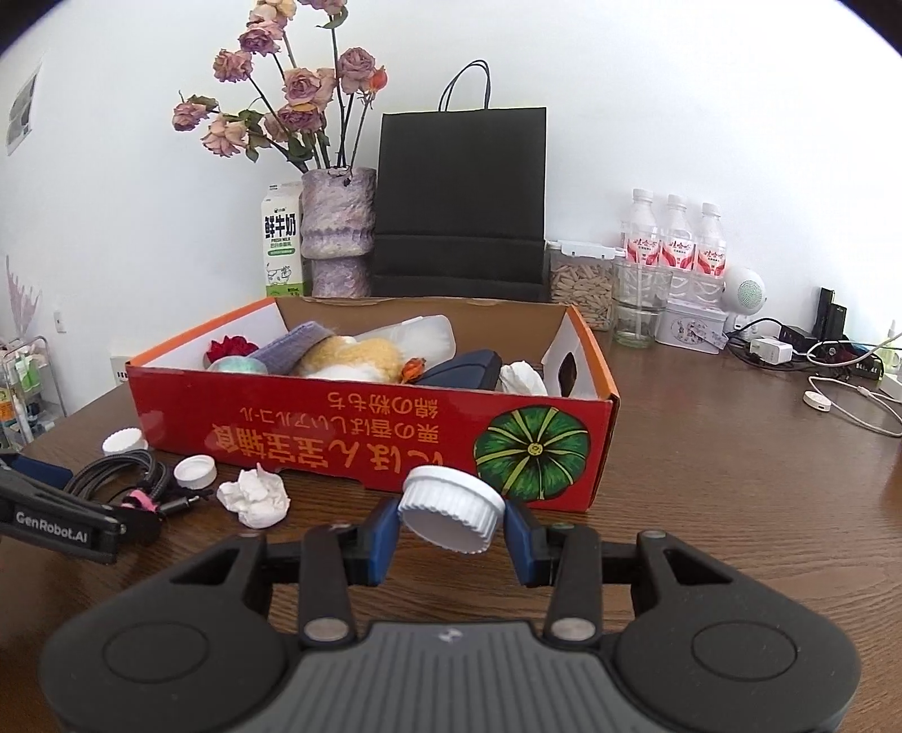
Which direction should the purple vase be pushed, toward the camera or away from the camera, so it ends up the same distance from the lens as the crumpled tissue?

Toward the camera

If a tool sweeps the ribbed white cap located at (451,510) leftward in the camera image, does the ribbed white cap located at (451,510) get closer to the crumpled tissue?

Yes

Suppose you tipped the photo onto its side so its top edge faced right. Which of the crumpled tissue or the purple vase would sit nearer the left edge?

The crumpled tissue

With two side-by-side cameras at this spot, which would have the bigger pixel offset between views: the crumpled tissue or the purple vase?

The crumpled tissue

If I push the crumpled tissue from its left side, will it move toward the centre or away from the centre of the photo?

Toward the centre

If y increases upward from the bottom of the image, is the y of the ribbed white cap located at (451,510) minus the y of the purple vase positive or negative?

Negative

